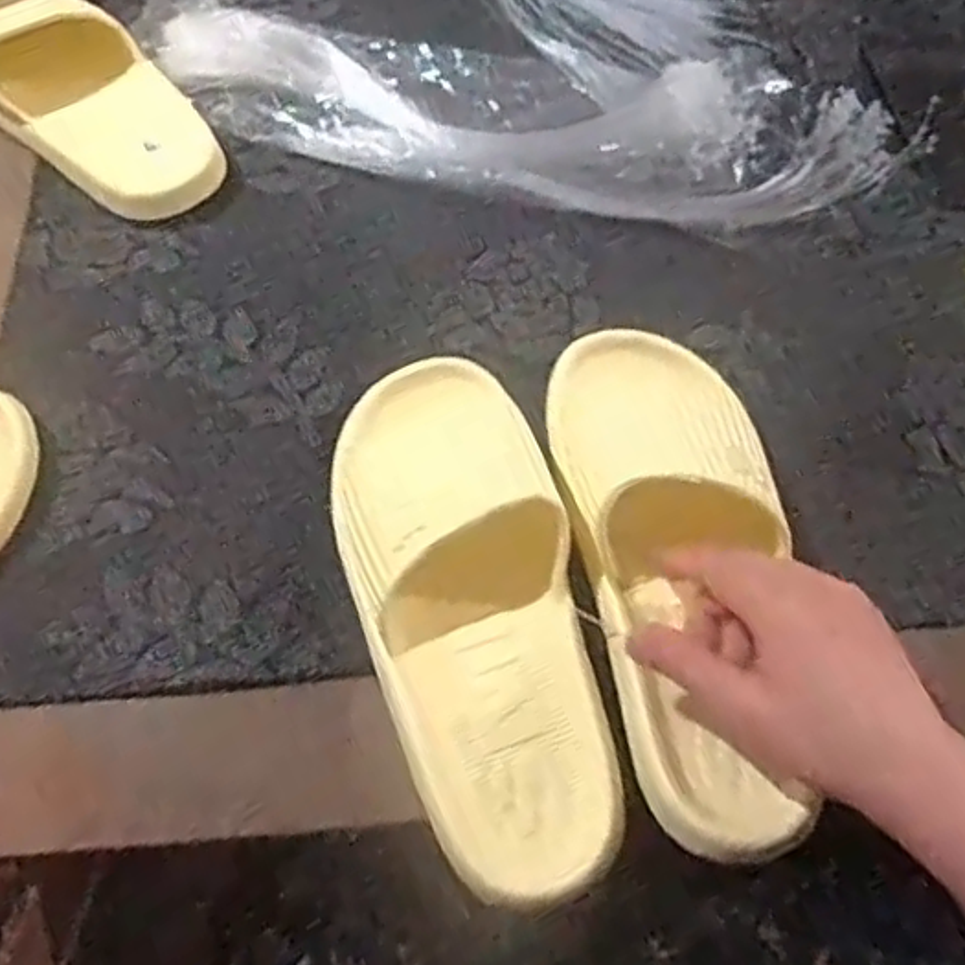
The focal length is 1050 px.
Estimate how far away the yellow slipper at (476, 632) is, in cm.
49.7
